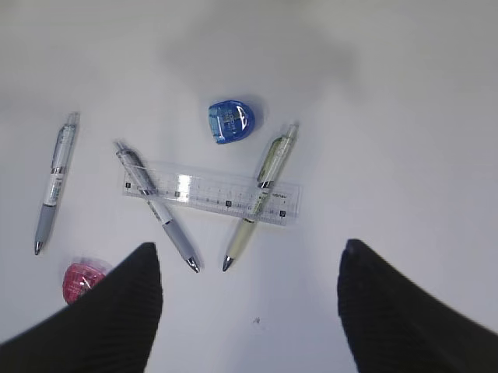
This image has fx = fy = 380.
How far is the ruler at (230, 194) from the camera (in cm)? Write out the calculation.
True size ~ 14.0 cm
Edges: (154, 182), (298, 206)
Apparent size = sqrt((298 - 154)**2 + (206 - 182)**2) = 146 px
Distance = focal length * true size / apparent size = 380 * 14.0 / 146 = 36.4 cm
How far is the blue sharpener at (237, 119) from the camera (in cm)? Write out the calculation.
True size ~ 4.1 cm
Edges: (210, 126), (254, 115)
Apparent size = sqrt((254 - 210)**2 + (126 - 115)**2) = 45 px
Distance = focal length * true size / apparent size = 380 * 4.1 / 45 = 34.6 cm
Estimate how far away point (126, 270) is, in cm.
9.8
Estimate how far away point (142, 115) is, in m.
0.374
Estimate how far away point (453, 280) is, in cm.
32.3
